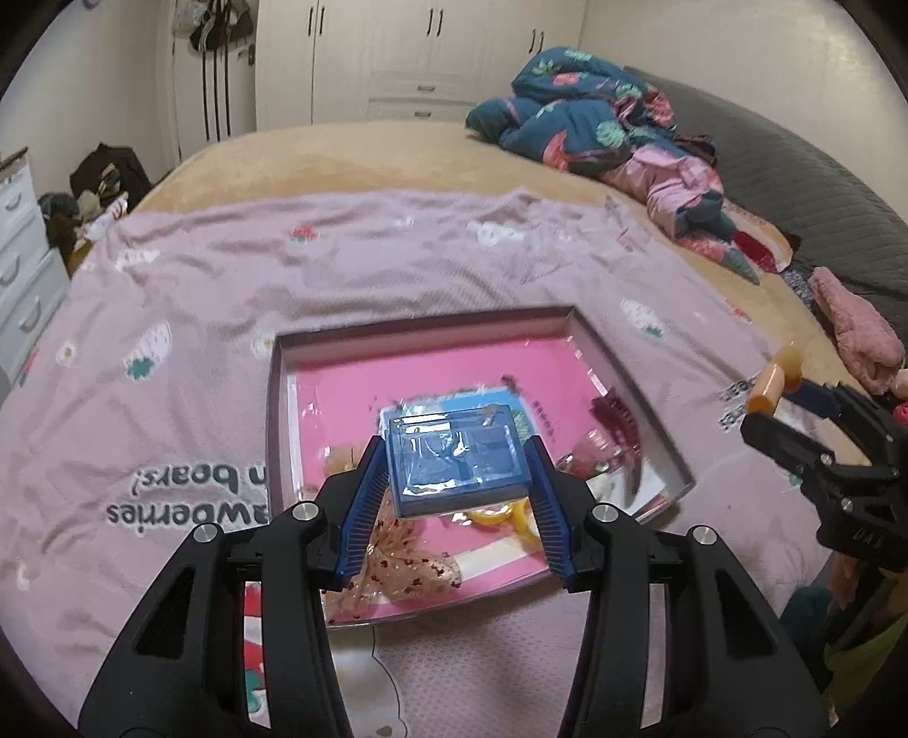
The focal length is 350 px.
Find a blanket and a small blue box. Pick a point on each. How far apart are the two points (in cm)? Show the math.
Blanket: pixel (578, 113), depth: about 88.2 cm
Small blue box: pixel (458, 460), depth: about 10.0 cm
Offset across the image: about 93.7 cm
Depth offset = 88.2 - 10.0 = 78.2 cm
Distance = sqrt(offset across the image^2 + depth offset^2) = sqrt(93.7^2 + 78.2^2) = 122.0 cm
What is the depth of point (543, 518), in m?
0.09
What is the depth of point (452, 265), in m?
0.41
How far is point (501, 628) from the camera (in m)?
0.17
